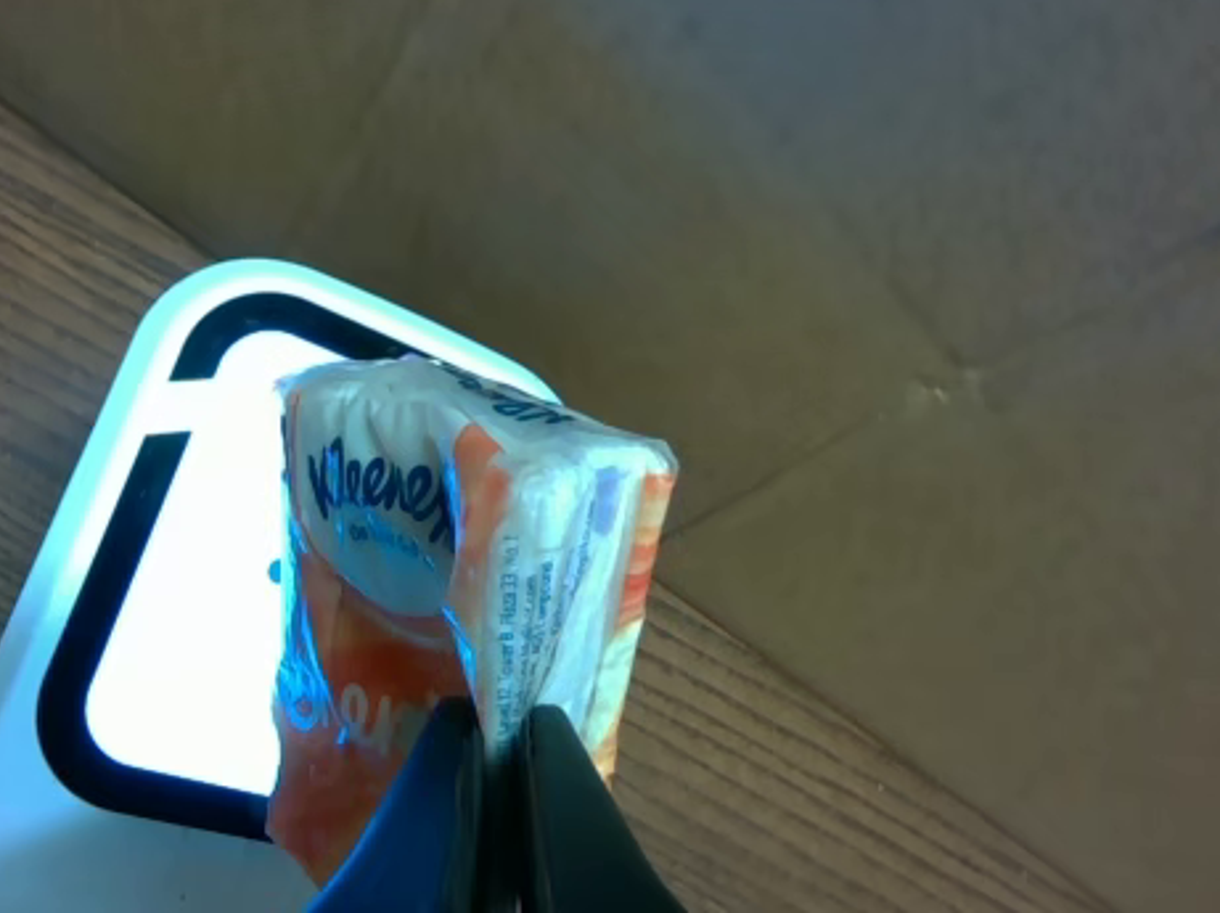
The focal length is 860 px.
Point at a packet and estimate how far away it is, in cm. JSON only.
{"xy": [475, 504], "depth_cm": 8.8}
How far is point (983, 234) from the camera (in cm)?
17.6
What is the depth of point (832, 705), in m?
0.30
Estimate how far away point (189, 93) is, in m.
0.23
